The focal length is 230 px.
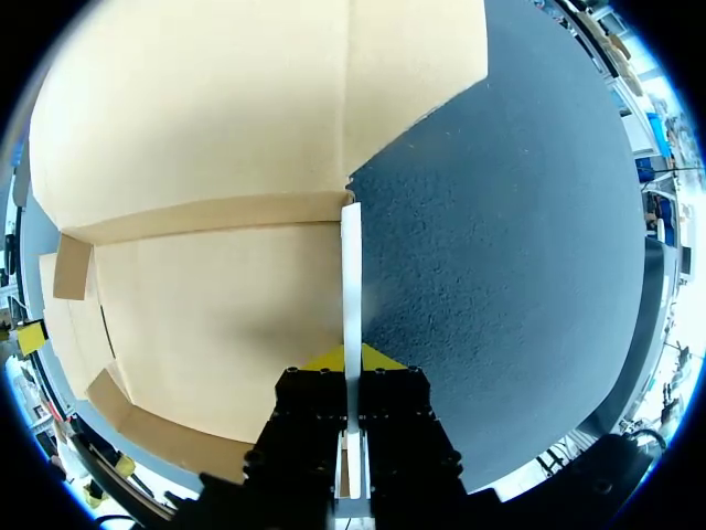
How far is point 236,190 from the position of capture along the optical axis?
9.7 centimetres

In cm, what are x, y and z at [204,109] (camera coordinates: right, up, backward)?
(-8.7, 9.0, -9.0)

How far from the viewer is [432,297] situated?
0.108m

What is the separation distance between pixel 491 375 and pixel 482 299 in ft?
0.179

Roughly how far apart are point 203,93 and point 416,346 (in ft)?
0.628

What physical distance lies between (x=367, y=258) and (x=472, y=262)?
54 mm

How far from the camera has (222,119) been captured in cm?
9.2

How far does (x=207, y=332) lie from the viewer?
0.100m

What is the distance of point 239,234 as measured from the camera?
99mm

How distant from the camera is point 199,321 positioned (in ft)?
0.331

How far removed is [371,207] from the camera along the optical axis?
0.102 metres

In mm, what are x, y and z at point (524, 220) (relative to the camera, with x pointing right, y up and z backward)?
(99, 26, -108)

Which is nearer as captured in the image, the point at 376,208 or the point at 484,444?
the point at 376,208

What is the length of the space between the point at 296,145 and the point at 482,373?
0.533 feet

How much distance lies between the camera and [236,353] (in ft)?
0.337

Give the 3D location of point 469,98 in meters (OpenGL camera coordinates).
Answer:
(0.068, 0.099, -0.099)

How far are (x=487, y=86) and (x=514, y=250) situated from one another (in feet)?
0.355

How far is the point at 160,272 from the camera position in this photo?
9.7cm

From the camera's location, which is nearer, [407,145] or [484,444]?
[407,145]

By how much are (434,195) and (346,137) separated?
0.050 metres
